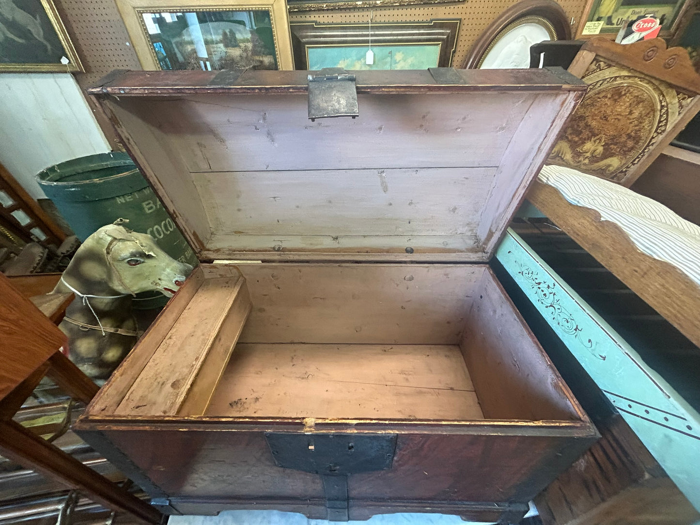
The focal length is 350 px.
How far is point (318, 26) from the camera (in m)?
1.15
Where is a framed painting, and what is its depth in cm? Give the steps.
Location: (376, 39)
Edges: (292, 46), (456, 43)
Apparent size = √((456 - 292)² + (46 - 43)²) = 164 px
Real size ≈ 55.3 cm
Depth = focal length · real size / apparent size = 350 · 55.3 / 164 = 118.0 cm
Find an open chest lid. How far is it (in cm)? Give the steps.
Location: (341, 166)
Edges: (127, 148), (544, 159)
Apparent size = √((544 - 127)² + (159 - 148)²) = 417 px
Real size ≈ 100.9 cm
Depth = focal length · real size / apparent size = 350 · 100.9 / 417 = 84.7 cm
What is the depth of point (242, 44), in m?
1.18
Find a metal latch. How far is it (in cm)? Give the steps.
Location: (333, 94)
Edges: (332, 67), (333, 116)
Apparent size = √((333 - 332)² + (116 - 67)²) = 49 px
Real size ≈ 8.5 cm
Depth = focal length · real size / apparent size = 350 · 8.5 / 49 = 60.7 cm
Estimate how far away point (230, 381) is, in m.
1.07
